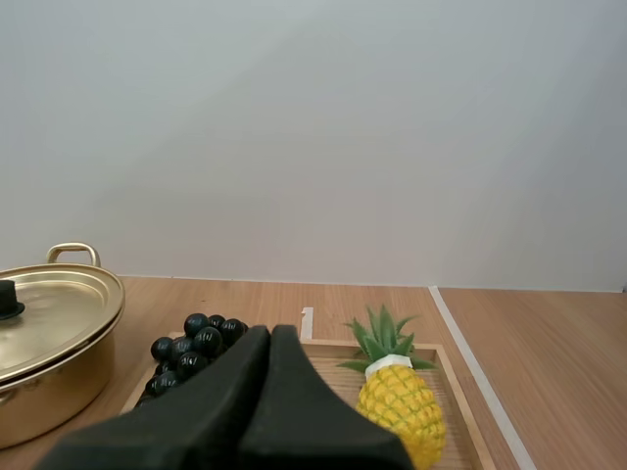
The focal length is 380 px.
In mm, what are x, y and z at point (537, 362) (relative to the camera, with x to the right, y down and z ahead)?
(222, 125, 378)

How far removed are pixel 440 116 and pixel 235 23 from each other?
0.794 feet

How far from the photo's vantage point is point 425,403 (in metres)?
0.242

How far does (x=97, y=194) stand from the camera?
47.4 cm

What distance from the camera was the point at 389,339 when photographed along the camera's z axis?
30.5 centimetres

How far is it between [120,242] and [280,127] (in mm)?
264

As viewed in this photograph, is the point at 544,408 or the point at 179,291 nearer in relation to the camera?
the point at 544,408

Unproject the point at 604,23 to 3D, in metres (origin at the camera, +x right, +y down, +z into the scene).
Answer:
(0.295, -0.220, 0.385)

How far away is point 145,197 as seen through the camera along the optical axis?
1.555ft

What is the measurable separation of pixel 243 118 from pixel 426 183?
0.229 meters

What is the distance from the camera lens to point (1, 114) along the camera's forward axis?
17.17 inches

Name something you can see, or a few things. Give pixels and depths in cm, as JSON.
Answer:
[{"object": "pineapple", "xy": [401, 401], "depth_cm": 24.0}]

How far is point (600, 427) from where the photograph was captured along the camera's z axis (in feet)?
1.009

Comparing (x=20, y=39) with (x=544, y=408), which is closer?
(x=544, y=408)

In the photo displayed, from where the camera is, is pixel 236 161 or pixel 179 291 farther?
pixel 179 291

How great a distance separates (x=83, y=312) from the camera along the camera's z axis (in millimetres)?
312

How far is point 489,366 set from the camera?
1.218ft

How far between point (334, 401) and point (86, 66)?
481 millimetres
